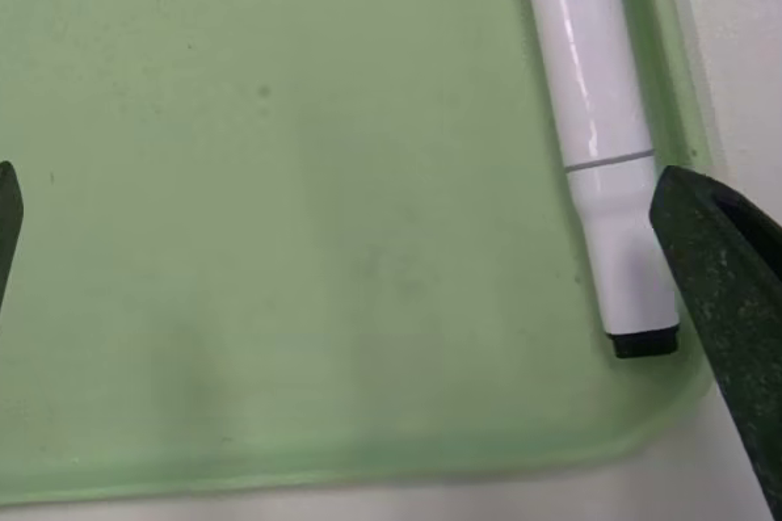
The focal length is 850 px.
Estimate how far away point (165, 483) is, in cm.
21.8
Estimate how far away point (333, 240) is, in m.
0.191
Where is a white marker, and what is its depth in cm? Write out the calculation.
Pixel: (576, 46)
Edges: (543, 55), (630, 38)
Span in pixels = √((630 - 543)² + (55 - 38)²) = 89 px
Real span ≈ 1.6 cm
Depth = focal length · real span / span in pixels = 850 · 1.6 / 89 = 15.3 cm
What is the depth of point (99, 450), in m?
0.225
